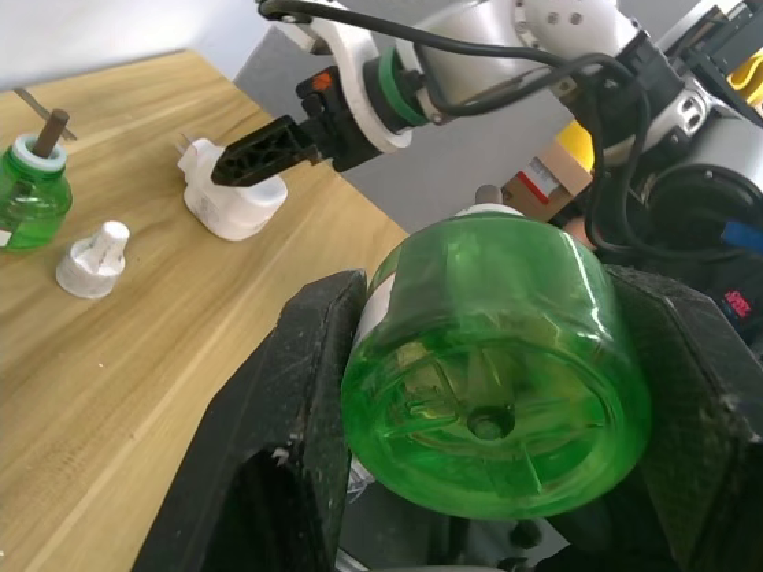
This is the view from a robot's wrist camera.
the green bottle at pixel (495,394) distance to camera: 7 cm
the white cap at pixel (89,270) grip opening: 3 cm
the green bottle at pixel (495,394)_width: 4 cm
